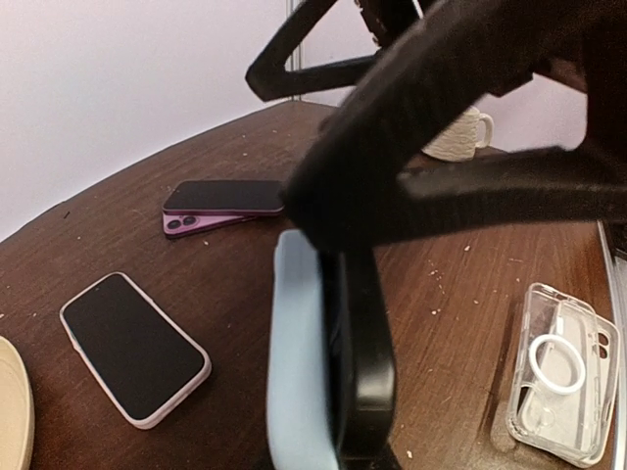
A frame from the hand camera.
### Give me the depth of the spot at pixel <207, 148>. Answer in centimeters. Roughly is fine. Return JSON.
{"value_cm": 53}

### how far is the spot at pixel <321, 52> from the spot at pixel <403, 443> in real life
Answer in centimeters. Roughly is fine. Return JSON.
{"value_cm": 82}

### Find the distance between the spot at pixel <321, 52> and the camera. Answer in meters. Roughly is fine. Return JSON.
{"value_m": 0.73}

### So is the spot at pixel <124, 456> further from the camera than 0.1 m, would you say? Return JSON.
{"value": true}

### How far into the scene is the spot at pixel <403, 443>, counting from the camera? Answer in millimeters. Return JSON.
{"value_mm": 177}

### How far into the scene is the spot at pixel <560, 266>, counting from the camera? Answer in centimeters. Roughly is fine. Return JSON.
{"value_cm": 30}

